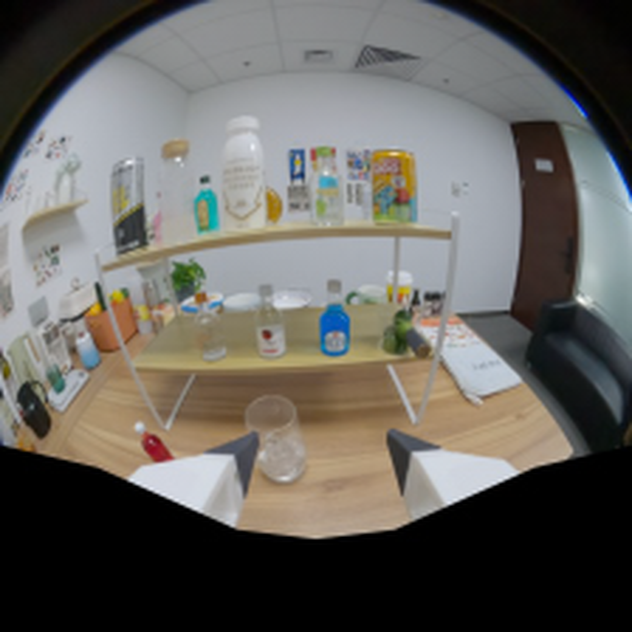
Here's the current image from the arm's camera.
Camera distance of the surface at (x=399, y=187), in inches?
9.2
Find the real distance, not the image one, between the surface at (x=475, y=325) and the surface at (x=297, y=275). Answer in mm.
1923
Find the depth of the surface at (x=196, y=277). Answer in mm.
1420
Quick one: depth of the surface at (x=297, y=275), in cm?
213.4
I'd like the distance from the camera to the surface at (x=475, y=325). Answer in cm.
224.4
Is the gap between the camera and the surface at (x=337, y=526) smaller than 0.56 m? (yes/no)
yes
